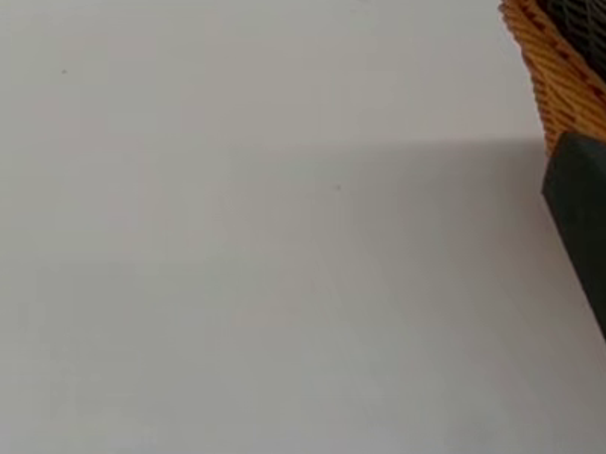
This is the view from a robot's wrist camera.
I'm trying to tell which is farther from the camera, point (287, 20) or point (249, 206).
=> point (287, 20)
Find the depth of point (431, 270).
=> 17.2 inches
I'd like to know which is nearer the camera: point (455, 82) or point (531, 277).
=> point (531, 277)
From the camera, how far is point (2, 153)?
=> 18.5 inches
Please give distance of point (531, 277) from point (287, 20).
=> 9.2 inches
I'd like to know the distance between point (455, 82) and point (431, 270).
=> 6.1 inches
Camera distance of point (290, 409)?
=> 14.6 inches
